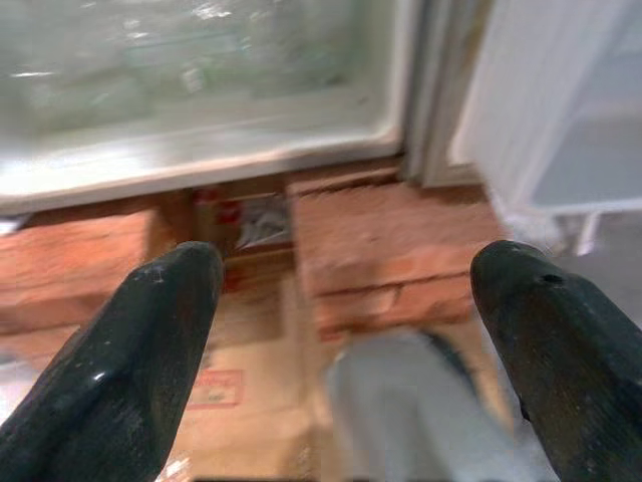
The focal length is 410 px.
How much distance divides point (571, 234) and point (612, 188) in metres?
0.38

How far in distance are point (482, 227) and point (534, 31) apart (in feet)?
0.68

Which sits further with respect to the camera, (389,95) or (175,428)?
(389,95)

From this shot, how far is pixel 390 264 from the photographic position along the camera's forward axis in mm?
407

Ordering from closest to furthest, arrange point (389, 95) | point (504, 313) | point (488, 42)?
1. point (504, 313)
2. point (488, 42)
3. point (389, 95)

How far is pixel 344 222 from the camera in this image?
1.360 ft

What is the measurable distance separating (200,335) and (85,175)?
15.58 inches

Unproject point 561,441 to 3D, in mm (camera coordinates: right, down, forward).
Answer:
(40, 34, 69)

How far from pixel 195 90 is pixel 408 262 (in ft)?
0.94

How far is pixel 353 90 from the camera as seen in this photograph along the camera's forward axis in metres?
0.44

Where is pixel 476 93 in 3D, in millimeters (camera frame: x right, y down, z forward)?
(111, -107, 296)

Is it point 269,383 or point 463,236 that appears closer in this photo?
point 463,236

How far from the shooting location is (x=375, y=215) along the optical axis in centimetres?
41.6

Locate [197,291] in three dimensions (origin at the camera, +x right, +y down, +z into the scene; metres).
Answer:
(-0.026, 0.010, 0.083)

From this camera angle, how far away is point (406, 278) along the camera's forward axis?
17.20 inches

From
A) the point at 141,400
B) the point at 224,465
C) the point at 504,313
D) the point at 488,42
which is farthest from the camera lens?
the point at 224,465

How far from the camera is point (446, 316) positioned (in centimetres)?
53.7

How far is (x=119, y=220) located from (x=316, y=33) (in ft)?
0.92

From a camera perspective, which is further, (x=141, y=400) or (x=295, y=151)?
(x=295, y=151)

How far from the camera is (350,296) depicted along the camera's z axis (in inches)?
17.80

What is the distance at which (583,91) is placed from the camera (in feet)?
0.72

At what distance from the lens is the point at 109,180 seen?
40.6 centimetres

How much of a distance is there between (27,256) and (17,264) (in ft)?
0.04
